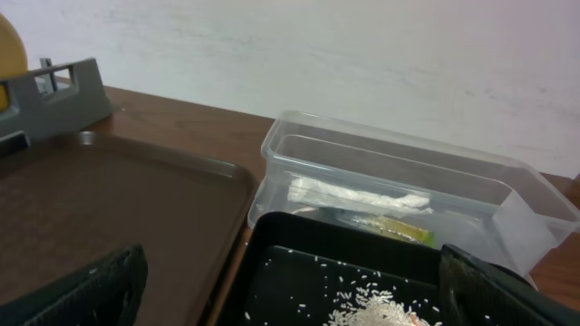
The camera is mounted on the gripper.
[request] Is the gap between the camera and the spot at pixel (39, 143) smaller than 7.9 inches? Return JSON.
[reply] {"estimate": false}
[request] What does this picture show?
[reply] A clear plastic tub sits on a brown surface behind a black tray holding small pale bits, with a dark brown tray to the left and a plain light wall behind.
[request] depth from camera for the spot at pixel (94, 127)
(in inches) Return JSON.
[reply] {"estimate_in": 18.9}
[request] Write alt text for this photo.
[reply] Dark trays and a clear plastic tub on a brown surface by a pale wall.
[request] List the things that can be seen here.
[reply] A clear plastic tub, a black tray with pale bits in it, a dark brown tray, a grey object, part of a yellow object, dark gripper fingers and a light wall.
